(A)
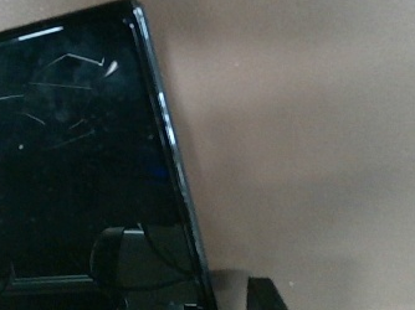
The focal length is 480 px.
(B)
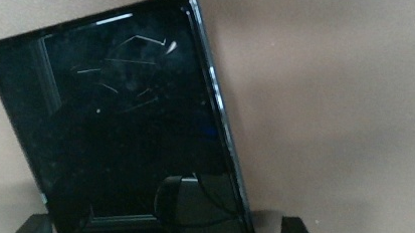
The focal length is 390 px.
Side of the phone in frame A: left.
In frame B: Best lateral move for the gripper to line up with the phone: left.
